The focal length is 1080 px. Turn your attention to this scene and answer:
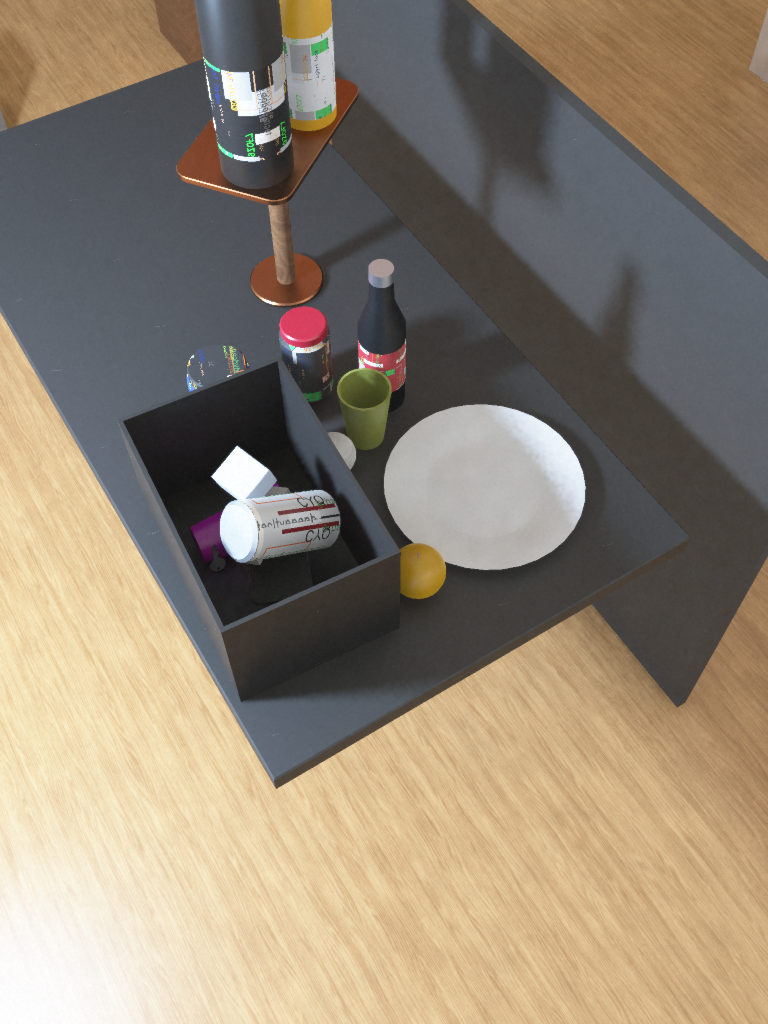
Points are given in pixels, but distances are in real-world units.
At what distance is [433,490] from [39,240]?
73.4cm

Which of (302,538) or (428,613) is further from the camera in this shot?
(428,613)

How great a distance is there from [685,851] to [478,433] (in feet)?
2.90

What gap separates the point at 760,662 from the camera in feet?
6.62

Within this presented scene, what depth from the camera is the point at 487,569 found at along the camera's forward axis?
1.28 m

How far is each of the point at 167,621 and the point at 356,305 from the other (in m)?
0.82

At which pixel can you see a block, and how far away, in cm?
(244, 476), 119.5 cm

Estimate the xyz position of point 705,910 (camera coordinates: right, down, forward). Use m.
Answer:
(0.526, 0.652, 1.775)

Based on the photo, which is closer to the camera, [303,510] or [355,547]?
[303,510]

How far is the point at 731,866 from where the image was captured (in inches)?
71.40

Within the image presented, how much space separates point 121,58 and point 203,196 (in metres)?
1.66

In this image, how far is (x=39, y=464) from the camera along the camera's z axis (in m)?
2.28

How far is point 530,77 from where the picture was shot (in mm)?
1485

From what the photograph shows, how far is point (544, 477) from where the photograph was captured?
4.481 ft

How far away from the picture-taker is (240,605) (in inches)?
50.06

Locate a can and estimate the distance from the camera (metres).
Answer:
[279,525], 1.138 metres

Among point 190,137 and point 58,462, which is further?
point 58,462

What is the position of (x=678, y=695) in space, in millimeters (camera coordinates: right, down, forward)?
(528, 329, 1942)

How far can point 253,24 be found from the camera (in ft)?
3.65
